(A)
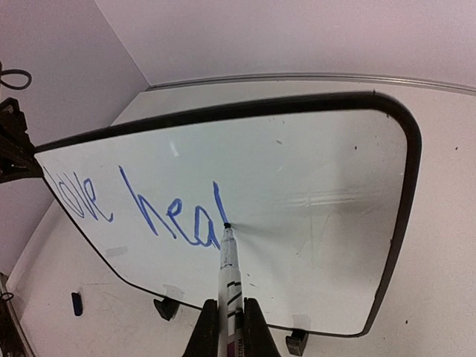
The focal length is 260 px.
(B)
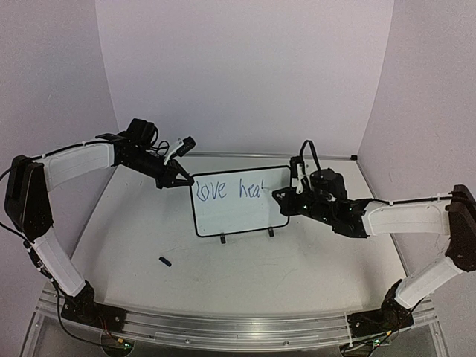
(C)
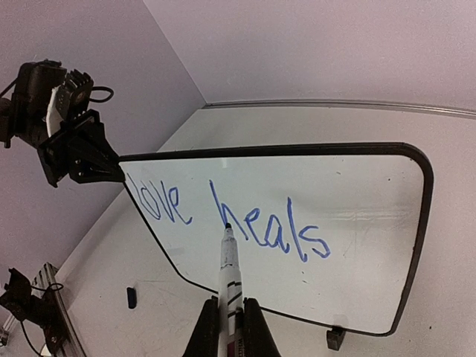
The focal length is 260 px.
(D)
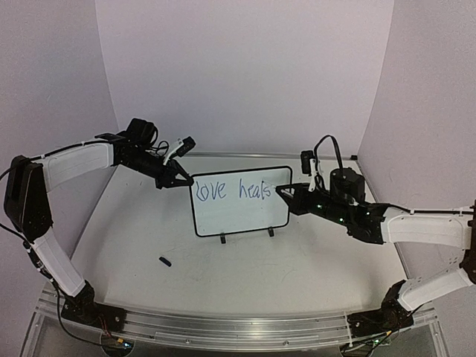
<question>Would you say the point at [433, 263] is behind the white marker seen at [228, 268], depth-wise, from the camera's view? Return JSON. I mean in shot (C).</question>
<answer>{"estimate": true}</answer>
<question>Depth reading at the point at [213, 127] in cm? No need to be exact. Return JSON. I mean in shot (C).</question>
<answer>{"estimate_cm": 71}</answer>
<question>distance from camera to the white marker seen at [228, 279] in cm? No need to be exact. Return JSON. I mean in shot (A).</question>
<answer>{"estimate_cm": 10}</answer>
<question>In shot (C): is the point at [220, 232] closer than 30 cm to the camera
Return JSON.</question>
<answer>{"estimate": true}</answer>
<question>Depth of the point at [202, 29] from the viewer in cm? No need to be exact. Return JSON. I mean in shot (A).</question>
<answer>{"estimate_cm": 53}</answer>
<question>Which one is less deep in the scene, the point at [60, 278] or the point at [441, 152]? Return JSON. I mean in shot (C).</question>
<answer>{"estimate": "point at [441, 152]"}</answer>
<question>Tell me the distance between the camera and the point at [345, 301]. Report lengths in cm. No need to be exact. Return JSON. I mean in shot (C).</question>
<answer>{"estimate_cm": 20}</answer>
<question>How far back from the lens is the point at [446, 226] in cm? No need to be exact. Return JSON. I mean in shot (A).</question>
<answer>{"estimate_cm": 21}</answer>
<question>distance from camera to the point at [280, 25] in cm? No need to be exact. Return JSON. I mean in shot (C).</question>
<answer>{"estimate_cm": 49}</answer>
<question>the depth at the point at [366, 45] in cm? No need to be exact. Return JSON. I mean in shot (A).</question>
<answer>{"estimate_cm": 39}</answer>
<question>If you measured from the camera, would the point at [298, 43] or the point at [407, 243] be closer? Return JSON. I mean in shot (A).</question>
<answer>{"estimate": "point at [407, 243]"}</answer>
